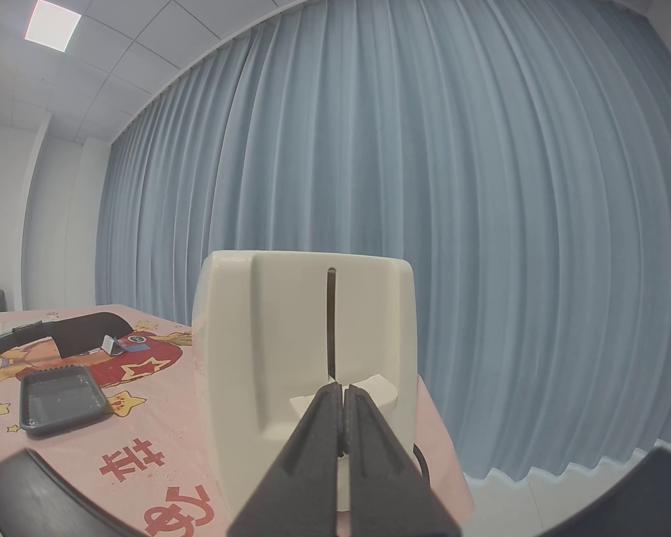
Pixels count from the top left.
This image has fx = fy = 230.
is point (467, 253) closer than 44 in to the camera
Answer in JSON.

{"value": true}

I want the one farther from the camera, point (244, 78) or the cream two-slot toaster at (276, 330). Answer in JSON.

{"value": "point (244, 78)"}

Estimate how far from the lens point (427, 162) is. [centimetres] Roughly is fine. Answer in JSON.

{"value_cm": 82}

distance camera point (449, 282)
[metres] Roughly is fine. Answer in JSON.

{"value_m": 0.79}

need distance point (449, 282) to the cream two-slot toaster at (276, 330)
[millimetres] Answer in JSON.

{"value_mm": 820}

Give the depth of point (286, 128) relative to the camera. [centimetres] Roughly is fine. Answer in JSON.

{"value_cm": 103}

